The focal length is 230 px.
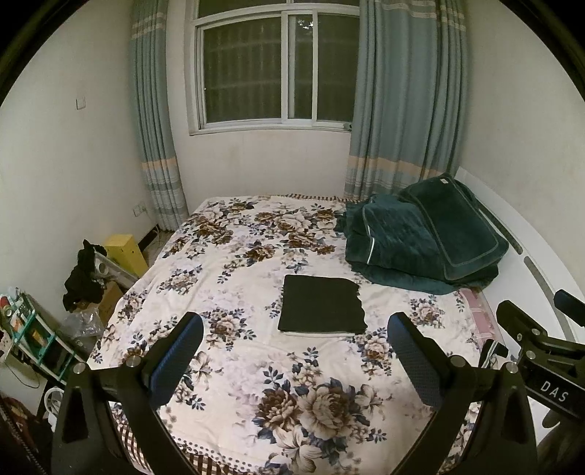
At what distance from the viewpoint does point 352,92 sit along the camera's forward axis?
1327mm

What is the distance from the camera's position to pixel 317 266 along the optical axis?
1030 mm

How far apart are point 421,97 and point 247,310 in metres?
1.667

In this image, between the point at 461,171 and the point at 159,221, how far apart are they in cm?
263.4

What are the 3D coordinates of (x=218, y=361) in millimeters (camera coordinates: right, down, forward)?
(-260, 379, 657)

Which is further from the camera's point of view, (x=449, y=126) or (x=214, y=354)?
(x=449, y=126)

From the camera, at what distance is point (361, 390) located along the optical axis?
1.960 ft

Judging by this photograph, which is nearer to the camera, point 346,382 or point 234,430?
point 234,430

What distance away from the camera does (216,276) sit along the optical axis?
0.959 metres

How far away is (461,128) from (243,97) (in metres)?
1.686

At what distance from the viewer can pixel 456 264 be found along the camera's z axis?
82.3cm

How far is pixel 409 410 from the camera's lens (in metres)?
0.520

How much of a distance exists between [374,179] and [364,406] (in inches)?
58.07

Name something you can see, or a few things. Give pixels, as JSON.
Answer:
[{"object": "window", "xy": [274, 66]}]

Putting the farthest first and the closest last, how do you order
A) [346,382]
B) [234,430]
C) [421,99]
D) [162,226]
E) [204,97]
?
[162,226] > [204,97] > [421,99] > [346,382] > [234,430]

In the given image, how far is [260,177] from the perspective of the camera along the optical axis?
1.672m

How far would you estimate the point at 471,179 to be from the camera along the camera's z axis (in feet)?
3.686

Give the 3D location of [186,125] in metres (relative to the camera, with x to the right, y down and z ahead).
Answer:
(-0.875, -0.982, 1.441)
